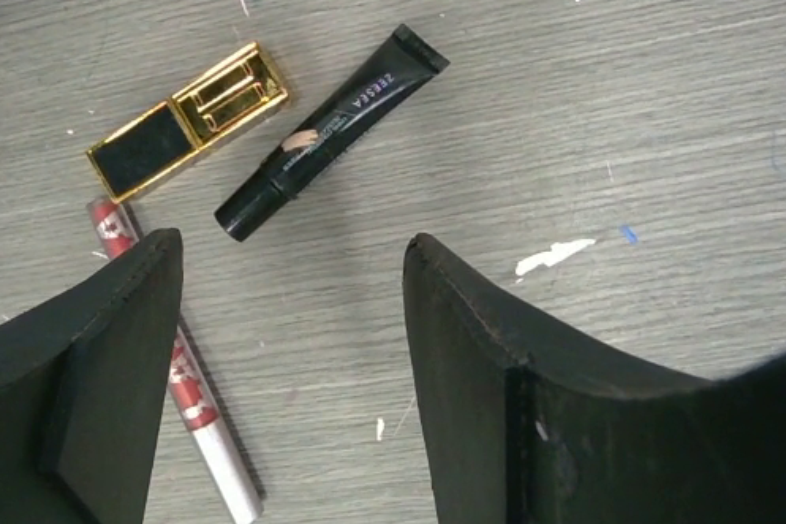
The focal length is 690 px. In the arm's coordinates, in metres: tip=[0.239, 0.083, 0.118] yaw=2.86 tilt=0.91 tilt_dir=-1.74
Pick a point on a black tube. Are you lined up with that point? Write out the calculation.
Black tube: pixel (405, 62)
Where the gripper would land if lowered straight down: (336, 220)
Error right in the picture ≈ 0.027 m
Error up in the picture ≈ 0.056 m
Picture right, in the arm's axes = (cos(yaw), sin(yaw)) = (cos(2.86), sin(2.86)) = (-0.961, 0.278)
Picture up, in the arm's axes = (-sin(yaw), cos(yaw)) = (-0.278, -0.961)
Move = error right × picture right + error up × picture up = 0.027 × (-0.961, 0.278) + 0.056 × (-0.278, -0.961) = (-0.042, -0.046) m
Goal = tip + move = (0.239, 0.083) + (-0.042, -0.046) = (0.197, 0.037) m
Length of the move = √((-0.042)² + (-0.046)²) = 0.062 m
Lined up (within 0.02 m)? 0.062 ≥ 0.02, so no
